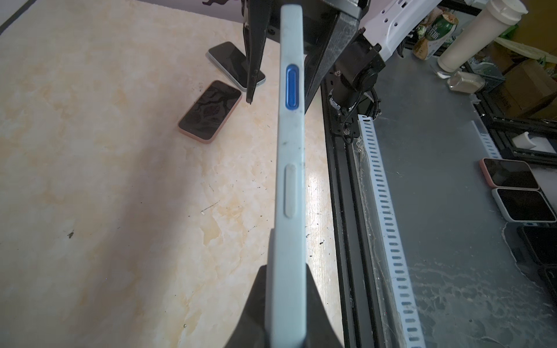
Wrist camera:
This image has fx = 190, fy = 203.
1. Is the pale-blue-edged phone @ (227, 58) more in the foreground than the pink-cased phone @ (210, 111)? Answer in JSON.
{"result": false}
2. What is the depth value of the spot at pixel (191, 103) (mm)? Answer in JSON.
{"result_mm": 418}
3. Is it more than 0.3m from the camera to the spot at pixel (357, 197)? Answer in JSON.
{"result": true}
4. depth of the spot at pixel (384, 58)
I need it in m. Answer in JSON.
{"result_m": 0.360}
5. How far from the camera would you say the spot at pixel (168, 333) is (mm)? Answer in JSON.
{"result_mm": 255}
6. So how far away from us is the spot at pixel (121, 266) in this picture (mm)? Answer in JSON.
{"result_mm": 276}
